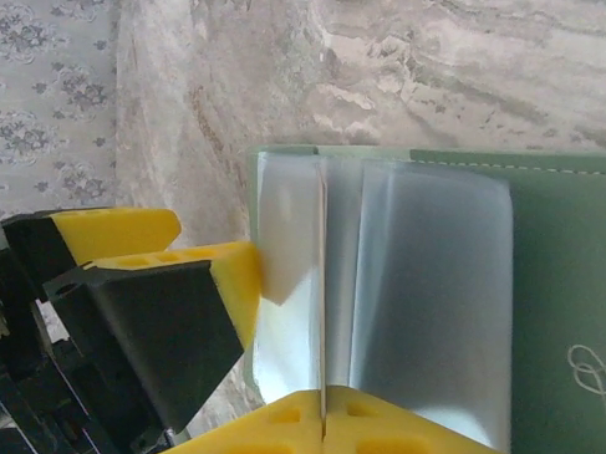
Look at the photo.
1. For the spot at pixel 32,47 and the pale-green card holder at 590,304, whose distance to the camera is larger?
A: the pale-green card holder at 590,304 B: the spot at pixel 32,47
B
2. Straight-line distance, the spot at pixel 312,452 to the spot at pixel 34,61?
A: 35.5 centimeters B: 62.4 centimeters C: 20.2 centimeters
B
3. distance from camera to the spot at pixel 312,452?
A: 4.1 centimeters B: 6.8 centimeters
B
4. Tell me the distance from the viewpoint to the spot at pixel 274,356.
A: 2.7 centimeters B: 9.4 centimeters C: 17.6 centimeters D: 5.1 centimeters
C
